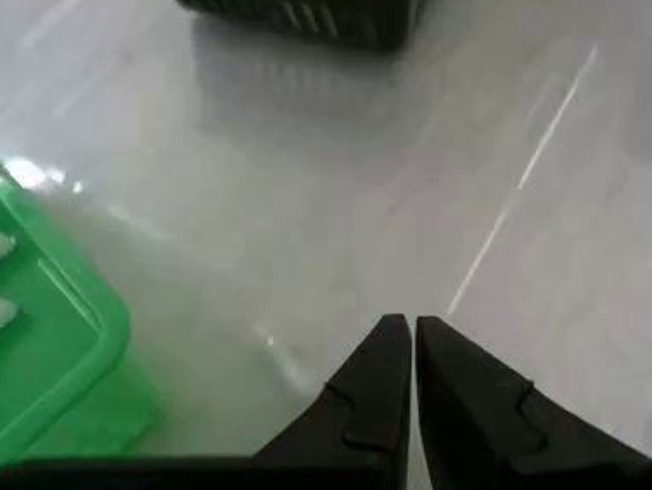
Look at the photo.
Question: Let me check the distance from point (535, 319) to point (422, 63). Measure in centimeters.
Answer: About 9.4 centimeters apart.

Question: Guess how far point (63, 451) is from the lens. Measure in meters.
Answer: Close to 0.110 meters.

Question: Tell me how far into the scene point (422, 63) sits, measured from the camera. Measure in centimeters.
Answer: About 18.5 centimeters from the camera.

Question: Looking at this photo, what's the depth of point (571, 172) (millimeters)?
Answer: I'd estimate 157 millimeters.

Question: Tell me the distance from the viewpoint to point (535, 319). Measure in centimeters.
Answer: Estimated at 14.0 centimeters.

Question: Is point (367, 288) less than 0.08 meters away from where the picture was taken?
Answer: No.

